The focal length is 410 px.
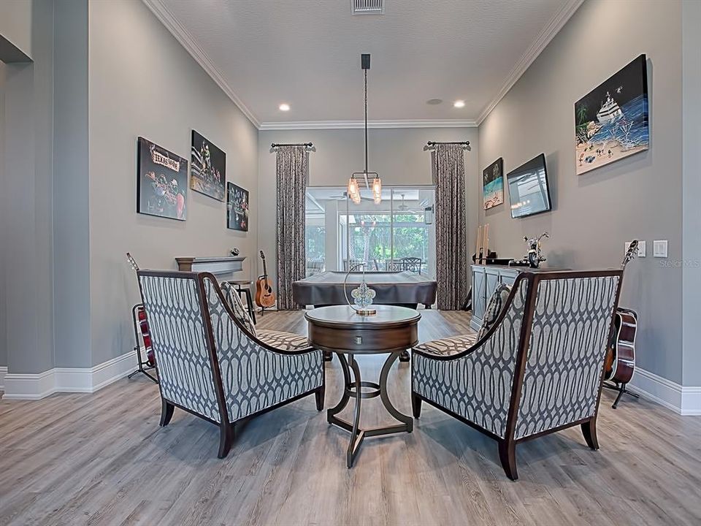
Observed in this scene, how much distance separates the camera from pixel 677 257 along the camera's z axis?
2584mm

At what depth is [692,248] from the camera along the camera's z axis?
2.54 meters

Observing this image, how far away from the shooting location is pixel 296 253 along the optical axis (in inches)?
289

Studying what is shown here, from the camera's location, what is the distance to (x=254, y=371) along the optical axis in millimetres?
2189

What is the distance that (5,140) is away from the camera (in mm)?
2990

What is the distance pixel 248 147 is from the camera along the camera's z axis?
6.84 metres

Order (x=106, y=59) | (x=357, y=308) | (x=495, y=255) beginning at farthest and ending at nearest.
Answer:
(x=495, y=255) → (x=106, y=59) → (x=357, y=308)

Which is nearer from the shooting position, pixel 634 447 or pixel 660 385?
pixel 634 447

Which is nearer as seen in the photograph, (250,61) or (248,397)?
(248,397)

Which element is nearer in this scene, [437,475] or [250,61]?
[437,475]

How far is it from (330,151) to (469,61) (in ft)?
10.1

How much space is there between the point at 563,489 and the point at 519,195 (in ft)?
13.1

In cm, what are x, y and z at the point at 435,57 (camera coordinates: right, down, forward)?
(99, -240, 478)

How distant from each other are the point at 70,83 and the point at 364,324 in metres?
2.82

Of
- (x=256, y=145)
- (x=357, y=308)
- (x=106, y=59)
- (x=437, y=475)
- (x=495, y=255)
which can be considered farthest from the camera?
(x=256, y=145)

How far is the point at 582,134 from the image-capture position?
11.7 feet

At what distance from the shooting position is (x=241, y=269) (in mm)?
6293

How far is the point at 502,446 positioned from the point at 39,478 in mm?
2126

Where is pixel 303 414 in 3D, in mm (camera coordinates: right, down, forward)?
(-304, 979, 2643)

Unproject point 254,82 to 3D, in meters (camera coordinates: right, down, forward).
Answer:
(-1.29, -2.43, 5.50)

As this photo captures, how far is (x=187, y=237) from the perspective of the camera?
4582 millimetres

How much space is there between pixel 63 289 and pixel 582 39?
15.6 feet

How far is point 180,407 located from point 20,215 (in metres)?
1.90
